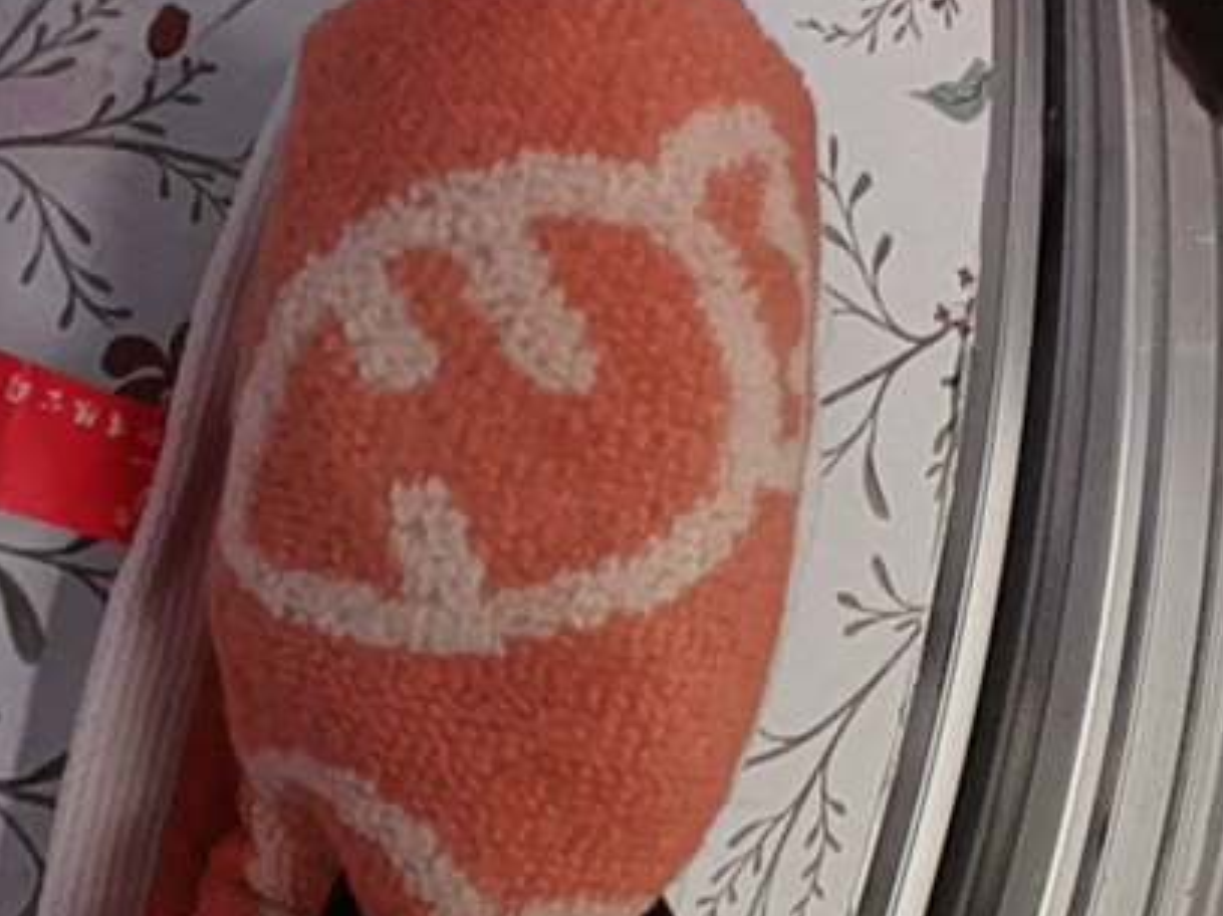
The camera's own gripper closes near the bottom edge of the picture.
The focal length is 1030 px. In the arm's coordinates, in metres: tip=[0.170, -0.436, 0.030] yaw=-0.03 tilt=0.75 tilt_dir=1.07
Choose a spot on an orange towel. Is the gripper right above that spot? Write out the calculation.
Orange towel: pixel (504, 543)
Spot straight below the gripper: (411, 841)
Gap right in the picture ≈ -0.011 m (measured in the arm's xy plane; from this camera angle, the point appears right of the landing spot)
Gap up in the picture ≈ 0.035 m
Picture right, in the arm's axes = (cos(yaw), sin(yaw)) = (cos(-0.03), sin(-0.03)) = (1.000, -0.030)
Picture up, in the arm's axes = (-sin(yaw), cos(yaw)) = (0.030, 1.000)
Move = gap right × picture right + gap up × picture up = -0.011 × (1.000, -0.030) + 0.035 × (0.030, 1.000) = (-0.010, 0.035) m
New position = tip + move = (0.170, -0.436) + (-0.010, 0.035) = (0.160, -0.401) m
Distance to move = √((-0.010)² + 0.035²) = 0.036 m
Lined up (within 0.02 m)? 0.036 ≥ 0.02, so no
